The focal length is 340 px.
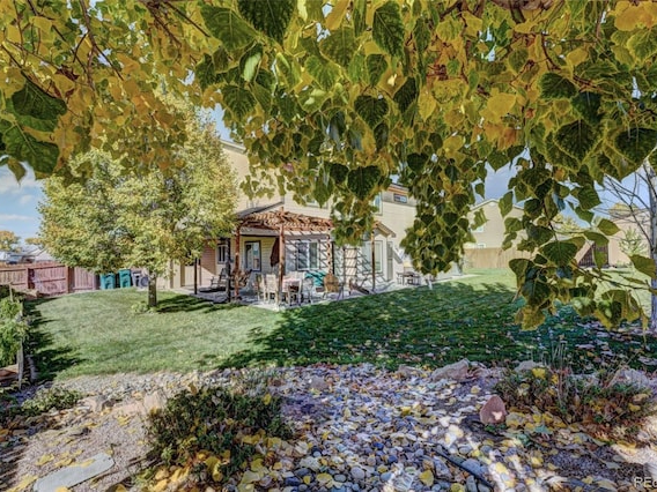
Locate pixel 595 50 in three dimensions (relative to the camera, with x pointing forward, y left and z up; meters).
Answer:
(1.09, -0.87, 0.64)

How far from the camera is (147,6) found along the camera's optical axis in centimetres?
191

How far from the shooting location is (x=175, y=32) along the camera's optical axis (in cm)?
238

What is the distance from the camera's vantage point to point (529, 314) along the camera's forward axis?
1.37 meters

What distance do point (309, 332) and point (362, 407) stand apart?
4.20 m

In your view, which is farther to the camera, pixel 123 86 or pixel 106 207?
pixel 106 207

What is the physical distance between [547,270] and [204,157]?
10618 mm

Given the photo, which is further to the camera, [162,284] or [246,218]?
[162,284]

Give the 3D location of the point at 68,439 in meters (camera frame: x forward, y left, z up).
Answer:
(3.15, 2.32, -1.73)

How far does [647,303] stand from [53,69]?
476 inches

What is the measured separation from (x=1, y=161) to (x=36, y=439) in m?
3.59

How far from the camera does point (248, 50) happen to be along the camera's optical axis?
2.79 ft

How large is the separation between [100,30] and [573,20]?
8.61 feet

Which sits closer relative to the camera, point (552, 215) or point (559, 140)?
point (559, 140)

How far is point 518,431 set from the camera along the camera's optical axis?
277 centimetres

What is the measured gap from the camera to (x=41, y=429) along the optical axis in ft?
11.5

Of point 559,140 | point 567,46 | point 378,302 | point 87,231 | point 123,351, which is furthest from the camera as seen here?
point 378,302

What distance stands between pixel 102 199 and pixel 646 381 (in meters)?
11.6

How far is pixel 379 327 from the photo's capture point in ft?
26.3

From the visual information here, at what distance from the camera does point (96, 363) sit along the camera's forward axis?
6.07 meters

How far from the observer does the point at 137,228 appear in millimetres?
9251

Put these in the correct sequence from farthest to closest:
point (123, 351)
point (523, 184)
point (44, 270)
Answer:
point (44, 270), point (123, 351), point (523, 184)

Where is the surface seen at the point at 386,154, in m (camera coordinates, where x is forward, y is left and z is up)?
(2.30, -0.40, 0.62)
